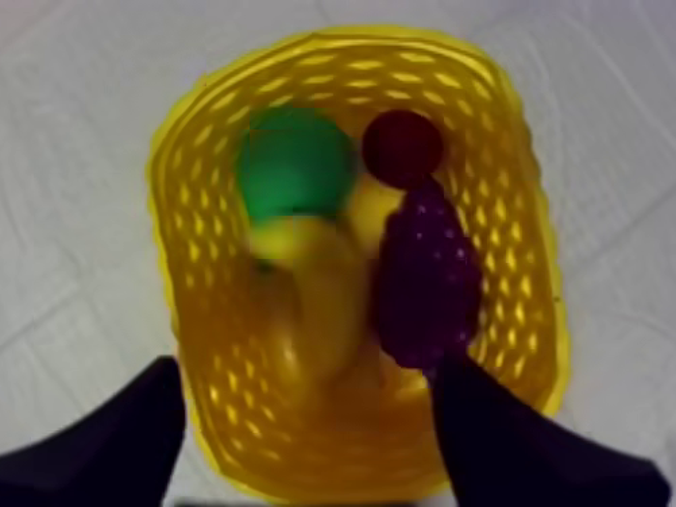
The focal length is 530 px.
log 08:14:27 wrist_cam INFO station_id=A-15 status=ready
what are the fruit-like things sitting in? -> a yellow basket
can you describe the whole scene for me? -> a yellow basket with holes in its sides sits on a pale, whitish surface. inside are a rounded green item, a round dark red one, a bumpy purple bunch that looks like grapes, and some blurry yellow items. two dark gripper fingers reach in from the bottom corners.
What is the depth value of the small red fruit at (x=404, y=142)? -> Around 298 millimetres.
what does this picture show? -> a yellow basket with green, dark red, purple and yellow fruit-like items in it, seen from above with dark gripper fingers at the bottom.
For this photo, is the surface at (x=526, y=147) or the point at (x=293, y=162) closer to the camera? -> The surface at (x=526, y=147).
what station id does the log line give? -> A-15
